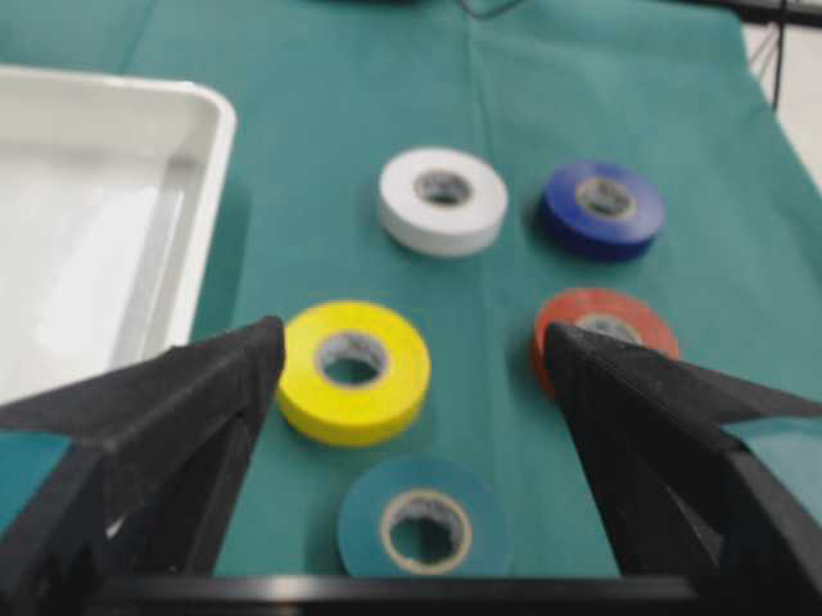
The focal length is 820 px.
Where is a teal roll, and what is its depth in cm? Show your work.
Pixel: (366, 526)
Opposite edges: (339, 517), (503, 515)
Size in the image = sqrt((503 - 339)^2 + (517 - 515)^2) = 164 px
Physical size: about 6.8 cm
Distance = focal length * physical size / size in the image = 820 * 6.8 / 164 = 34.0 cm
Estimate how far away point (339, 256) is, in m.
0.460
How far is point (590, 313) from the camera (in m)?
0.429
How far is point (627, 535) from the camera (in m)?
0.127
